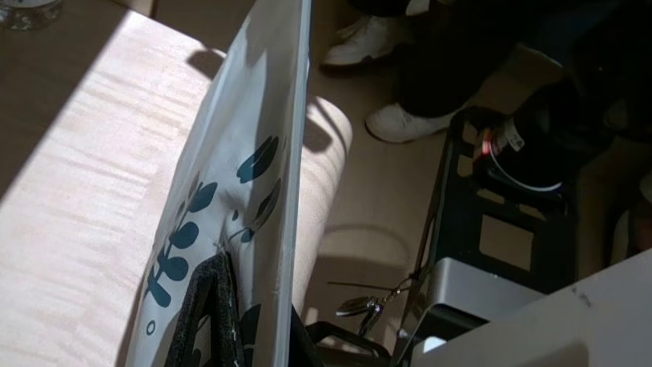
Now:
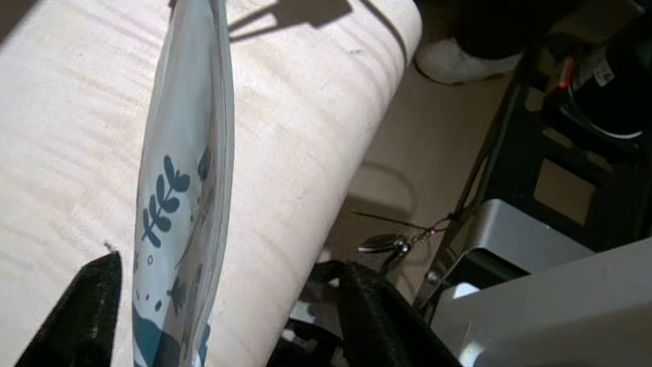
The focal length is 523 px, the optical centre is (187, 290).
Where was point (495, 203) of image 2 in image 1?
[446, 262]
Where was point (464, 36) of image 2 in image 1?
[405, 101]
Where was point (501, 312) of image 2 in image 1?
[463, 361]
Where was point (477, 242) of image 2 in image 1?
[437, 298]
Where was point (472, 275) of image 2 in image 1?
[438, 328]
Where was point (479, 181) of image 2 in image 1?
[430, 242]
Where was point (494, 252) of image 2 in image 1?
[452, 305]
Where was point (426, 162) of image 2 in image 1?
[392, 215]
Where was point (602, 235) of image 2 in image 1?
[546, 276]
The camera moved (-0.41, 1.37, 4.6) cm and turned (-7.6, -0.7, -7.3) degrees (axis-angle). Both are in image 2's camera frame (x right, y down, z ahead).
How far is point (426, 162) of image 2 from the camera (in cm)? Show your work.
Same point in image 1: (392, 215)
Lens distortion: small
With the camera's turn undone = (392, 215) rotated by (7.6, 0.7, 7.3) degrees = (417, 170)
Shift in x = 417 - 426 = -9 px, too small to triangulate
Depth by eye ≈ 129.6 cm
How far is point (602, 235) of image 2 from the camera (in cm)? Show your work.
Same point in image 1: (546, 276)
Lens distortion: too large to triangulate
Depth by eye ≈ 46.0 cm
